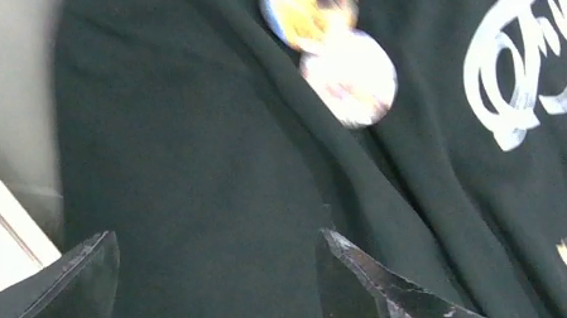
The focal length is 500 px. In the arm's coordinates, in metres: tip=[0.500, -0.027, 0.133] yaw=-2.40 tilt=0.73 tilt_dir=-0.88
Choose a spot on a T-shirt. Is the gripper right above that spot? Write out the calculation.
T-shirt: pixel (217, 194)
Going straight down, the gripper lands at: (208, 188)
Error right in the picture: about 0.005 m
Error up in the picture: about -0.003 m
Picture right, in the arm's axes = (cos(yaw), sin(yaw)) = (cos(-2.40), sin(-2.40)) = (-0.737, -0.675)
Picture up, in the arm's axes = (-sin(yaw), cos(yaw)) = (0.675, -0.737)
Move = error right * picture right + error up * picture up = 0.005 * (-0.737, -0.675) + (-0.003) * (0.675, -0.737) = (-0.006, -0.001) m
Target = tip + move = (0.500, -0.027) + (-0.006, -0.001) = (0.494, -0.028) m
Distance to move = sqrt((-0.006)^2 + (-0.001)^2) = 0.006 m
Lined up (within 0.02 m)? 0.006 < 0.02, so yes
